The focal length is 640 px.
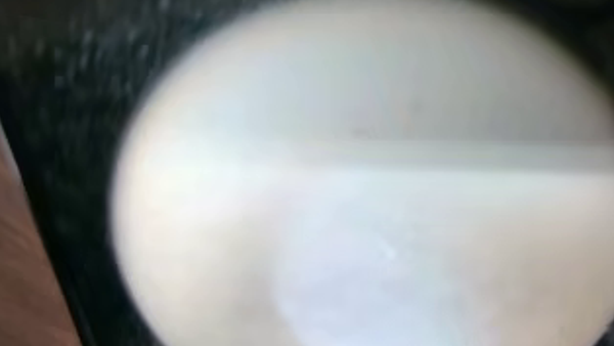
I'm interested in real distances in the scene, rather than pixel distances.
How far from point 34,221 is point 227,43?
1.46 inches

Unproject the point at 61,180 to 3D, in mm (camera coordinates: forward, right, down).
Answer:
(74, -27, 1)

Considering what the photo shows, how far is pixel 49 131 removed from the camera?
0.236ft

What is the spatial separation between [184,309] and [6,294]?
28 mm

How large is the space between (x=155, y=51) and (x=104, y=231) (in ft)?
0.07

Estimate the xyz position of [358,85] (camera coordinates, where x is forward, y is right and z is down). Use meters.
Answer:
(0.064, 0.005, -0.009)

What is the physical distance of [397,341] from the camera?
7.5 cm

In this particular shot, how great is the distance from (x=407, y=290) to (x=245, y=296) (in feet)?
0.06

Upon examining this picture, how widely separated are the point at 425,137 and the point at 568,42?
0.02 metres

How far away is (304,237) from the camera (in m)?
0.07

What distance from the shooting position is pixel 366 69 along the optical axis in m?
0.06

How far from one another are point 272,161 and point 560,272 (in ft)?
0.12

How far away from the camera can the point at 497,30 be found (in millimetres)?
61

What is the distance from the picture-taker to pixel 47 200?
0.248 feet

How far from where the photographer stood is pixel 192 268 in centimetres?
7.5

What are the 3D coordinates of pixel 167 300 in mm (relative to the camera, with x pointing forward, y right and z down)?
(77, -17, 15)

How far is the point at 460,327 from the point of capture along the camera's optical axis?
7.4 centimetres

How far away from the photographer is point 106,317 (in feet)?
0.27
